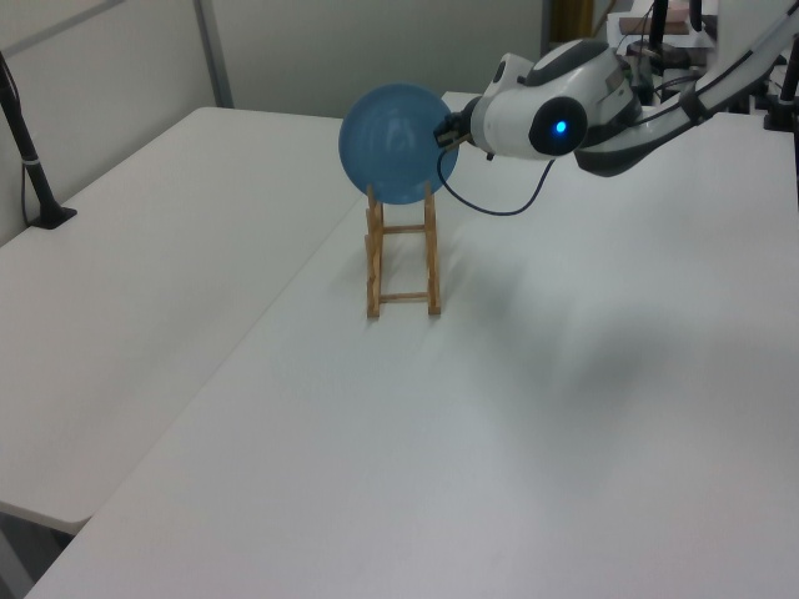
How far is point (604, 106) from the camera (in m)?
0.951
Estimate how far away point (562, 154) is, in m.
0.922
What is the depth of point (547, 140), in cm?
90.9
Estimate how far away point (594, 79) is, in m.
0.929
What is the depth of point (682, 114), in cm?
94.3
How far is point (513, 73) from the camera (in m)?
1.026
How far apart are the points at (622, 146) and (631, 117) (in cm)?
3.7
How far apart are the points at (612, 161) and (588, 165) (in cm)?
3.6
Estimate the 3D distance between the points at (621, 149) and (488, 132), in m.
0.171
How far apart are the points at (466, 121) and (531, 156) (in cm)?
17.0
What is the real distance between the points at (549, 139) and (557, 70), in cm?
9.7
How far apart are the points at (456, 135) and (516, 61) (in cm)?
14.9
